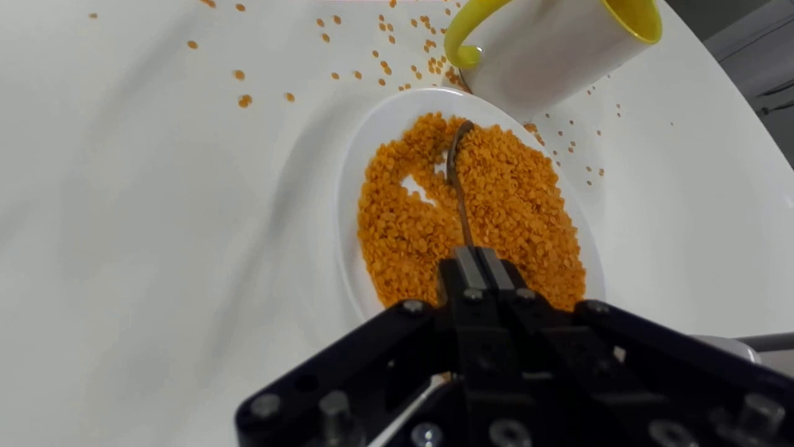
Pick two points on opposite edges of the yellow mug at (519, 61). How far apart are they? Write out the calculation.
Real size ≈ 10.3 cm
Opposite edges: (448, 61), (627, 61)
Size in pixels = 627 - 448 = 179 px
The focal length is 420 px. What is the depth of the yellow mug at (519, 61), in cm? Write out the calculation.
Distance from the camera = focal length · real size / size in pixels = 420 · 10.3 / 179 = 24.2 cm
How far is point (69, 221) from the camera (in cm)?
14.5
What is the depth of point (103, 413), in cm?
13.3
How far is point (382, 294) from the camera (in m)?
0.191
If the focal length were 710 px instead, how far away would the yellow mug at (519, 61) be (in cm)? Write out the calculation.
Distance from the camera = focal length · real size / size in pixels = 710 · 10.3 / 179 = 40.9 cm
